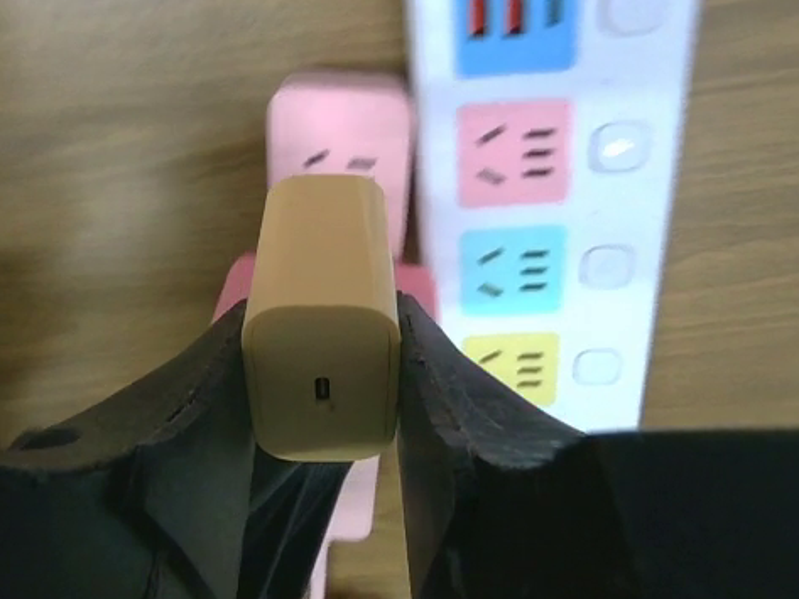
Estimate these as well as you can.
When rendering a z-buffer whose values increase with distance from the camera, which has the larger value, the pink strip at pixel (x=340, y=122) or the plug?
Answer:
the pink strip
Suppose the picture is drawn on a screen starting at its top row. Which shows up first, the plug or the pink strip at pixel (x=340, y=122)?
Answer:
the pink strip
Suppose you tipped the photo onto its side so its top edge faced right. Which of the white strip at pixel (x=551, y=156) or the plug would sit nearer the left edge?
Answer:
the plug
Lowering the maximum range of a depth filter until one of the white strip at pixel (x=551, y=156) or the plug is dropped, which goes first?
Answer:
the white strip
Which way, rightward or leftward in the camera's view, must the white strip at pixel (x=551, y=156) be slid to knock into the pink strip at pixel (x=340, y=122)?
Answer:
leftward
